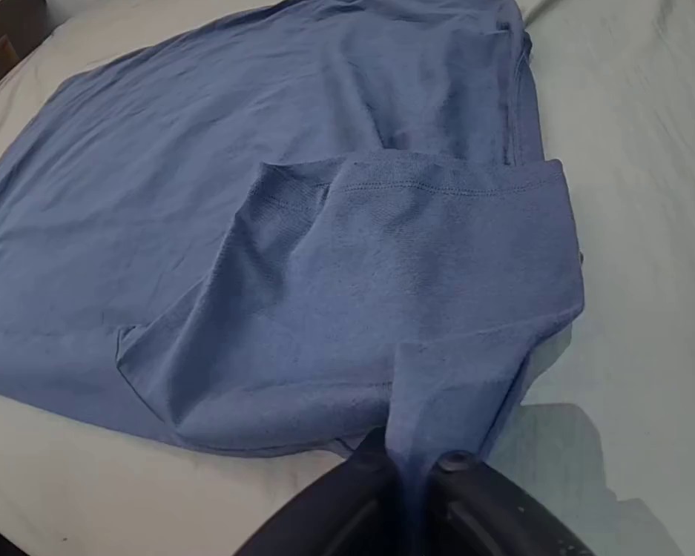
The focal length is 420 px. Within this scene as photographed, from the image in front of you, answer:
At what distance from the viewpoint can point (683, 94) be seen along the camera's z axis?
219 millimetres

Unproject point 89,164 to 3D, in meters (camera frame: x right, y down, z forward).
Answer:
(-0.261, -0.106, 0.364)

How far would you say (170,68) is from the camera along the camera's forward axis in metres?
0.442

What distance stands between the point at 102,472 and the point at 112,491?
1.3cm

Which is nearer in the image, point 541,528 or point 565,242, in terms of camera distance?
point 541,528

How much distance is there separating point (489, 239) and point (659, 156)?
5.42 inches

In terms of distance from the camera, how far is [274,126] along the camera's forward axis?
303mm

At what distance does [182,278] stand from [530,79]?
26.6cm

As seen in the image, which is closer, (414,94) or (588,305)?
(588,305)

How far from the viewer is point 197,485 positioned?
17.3cm

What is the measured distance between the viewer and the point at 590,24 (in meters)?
0.293

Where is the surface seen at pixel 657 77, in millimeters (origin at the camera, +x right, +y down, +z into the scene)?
(232, -153, 235)

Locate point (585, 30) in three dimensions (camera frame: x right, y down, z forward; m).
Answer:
(0.206, -0.223, 0.289)

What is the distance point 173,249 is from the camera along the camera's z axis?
25.6cm

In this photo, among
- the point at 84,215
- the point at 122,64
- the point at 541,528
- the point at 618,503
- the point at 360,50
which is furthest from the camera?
the point at 122,64

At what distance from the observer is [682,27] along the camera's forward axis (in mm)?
267

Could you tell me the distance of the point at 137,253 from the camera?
0.870 ft

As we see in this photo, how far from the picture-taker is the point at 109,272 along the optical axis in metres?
0.263

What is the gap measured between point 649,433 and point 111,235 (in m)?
0.345

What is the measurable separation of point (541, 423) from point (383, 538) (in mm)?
96

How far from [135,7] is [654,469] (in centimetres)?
116.9

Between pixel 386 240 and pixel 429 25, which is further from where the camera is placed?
pixel 429 25

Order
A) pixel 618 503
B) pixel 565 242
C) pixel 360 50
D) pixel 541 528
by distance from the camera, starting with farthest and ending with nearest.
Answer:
pixel 360 50, pixel 565 242, pixel 618 503, pixel 541 528
